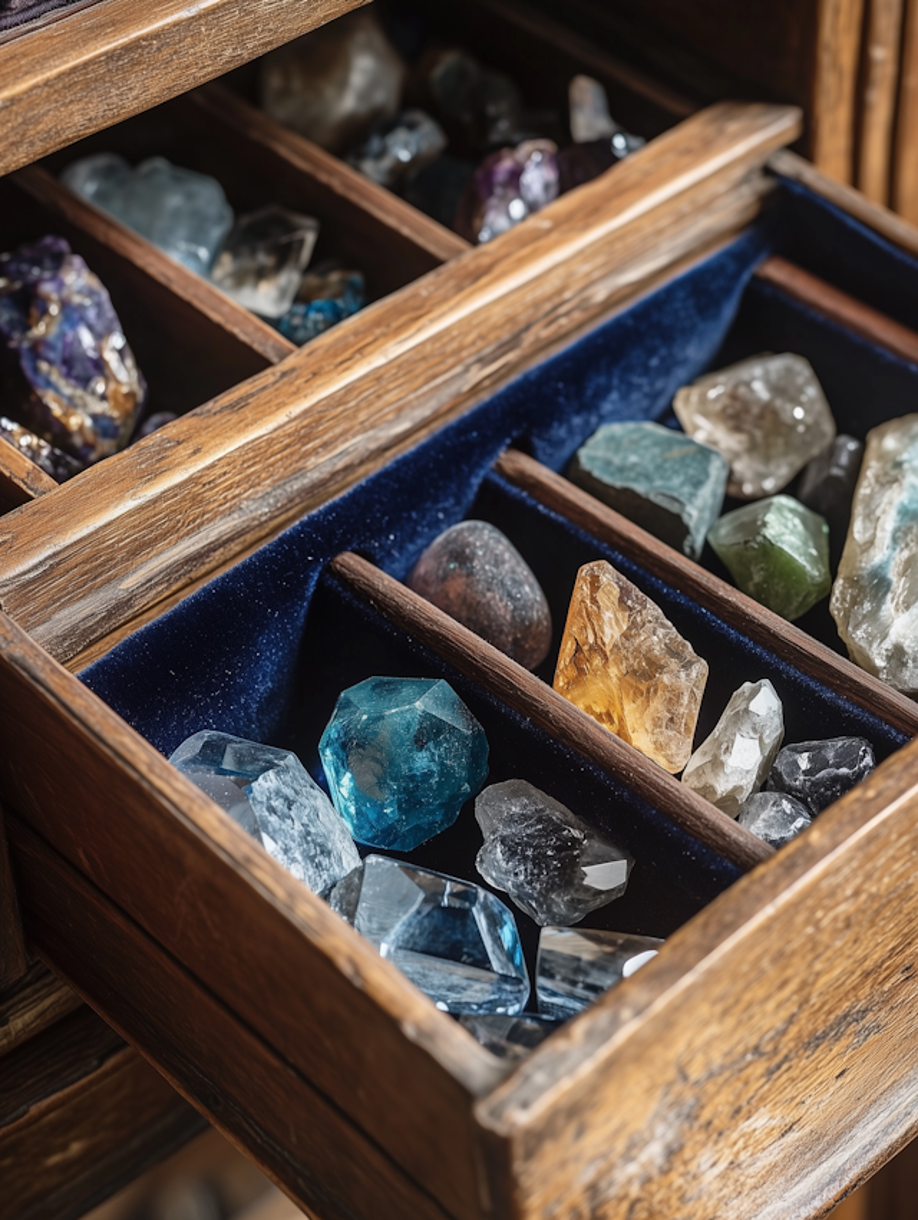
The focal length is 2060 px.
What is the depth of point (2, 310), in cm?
54.8
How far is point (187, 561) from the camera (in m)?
0.489
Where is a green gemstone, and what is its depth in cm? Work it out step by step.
Location: (776, 553)
Edges: (733, 511), (822, 597)
Apparent size = sqrt((822 - 733)^2 + (597 - 511)^2) = 124 px
Actual size: about 3.2 cm
Distance = focal length * actual size / apparent size = 2060 * 3.2 / 124 = 53.2 cm
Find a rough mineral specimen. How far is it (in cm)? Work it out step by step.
Location: (630, 666)
Edges: (578, 573), (684, 764)
Apparent size = sqrt((684 - 578)^2 + (764 - 573)^2) = 218 px
Actual size: about 5.3 cm
Distance = focal length * actual size / apparent size = 2060 * 5.3 / 218 = 50.1 cm
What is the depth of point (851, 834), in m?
0.414
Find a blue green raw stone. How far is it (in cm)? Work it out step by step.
Location: (402, 759)
Edges: (386, 847), (418, 678)
Apparent size = sqrt((418 - 386)^2 + (847 - 678)^2) = 172 px
Actual size: about 4.1 cm
Distance = focal length * actual size / apparent size = 2060 * 4.1 / 172 = 49.1 cm
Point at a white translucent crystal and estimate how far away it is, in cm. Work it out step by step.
Location: (273, 804)
Edges: (191, 737), (350, 870)
Apparent size = sqrt((350 - 191)^2 + (870 - 737)^2) = 207 px
Actual size: about 4.8 cm
Distance = focal length * actual size / apparent size = 2060 * 4.8 / 207 = 47.8 cm
